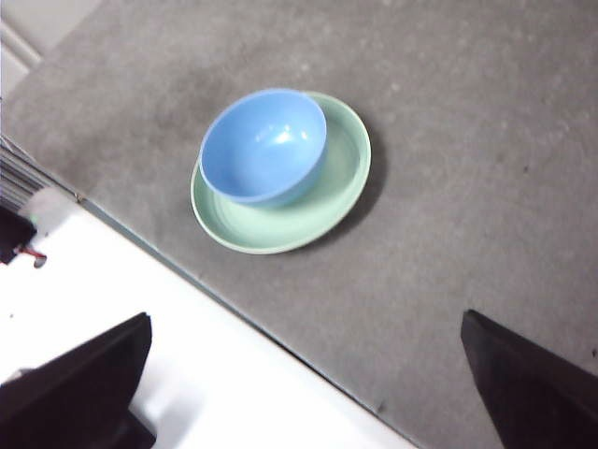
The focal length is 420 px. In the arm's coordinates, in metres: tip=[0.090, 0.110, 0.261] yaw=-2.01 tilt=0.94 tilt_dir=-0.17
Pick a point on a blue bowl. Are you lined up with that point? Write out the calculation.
Blue bowl: pixel (263, 152)
Spot straight below the gripper: (414, 414)
Offset right in the image ≈ -0.128 m
Offset up in the image ≈ 0.266 m
Image right, in the arm's axes = (cos(yaw), sin(yaw)) = (cos(-2.01), sin(-2.01)) = (-0.425, -0.905)
Image up, in the arm's axes = (-sin(yaw), cos(yaw)) = (0.905, -0.425)
Move = offset right × image right + offset up × image up = -0.128 × (-0.425, -0.905) + 0.266 × (0.905, -0.425) = (0.295, 0.003) m
New position = tip + move = (0.090, 0.110) + (0.295, 0.003) = (0.385, 0.113) m
Distance to move = √(0.295² + 0.003²) = 0.295 m
Lined up (within 0.02 m)? 0.295 ≥ 0.02, so no
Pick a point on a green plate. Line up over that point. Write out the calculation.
Green plate: pixel (244, 228)
Spot straight below the gripper: (414, 414)
Offset right in the image ≈ -0.150 m
Offset up in the image ≈ 0.179 m
Image right, in the arm's axes = (cos(yaw), sin(yaw)) = (cos(-2.01), sin(-2.01)) = (-0.425, -0.905)
Image up, in the arm's axes = (-sin(yaw), cos(yaw)) = (0.905, -0.425)
Move = offset right × image right + offset up × image up = -0.150 × (-0.425, -0.905) + 0.179 × (0.905, -0.425) = (0.226, 0.060) m
New position = tip + move = (0.090, 0.110) + (0.226, 0.060) = (0.316, 0.170) m
Distance to move = √(0.226² + 0.060²) = 0.234 m
Lined up already (within 0.02 m)? 0.234 ≥ 0.02, so no
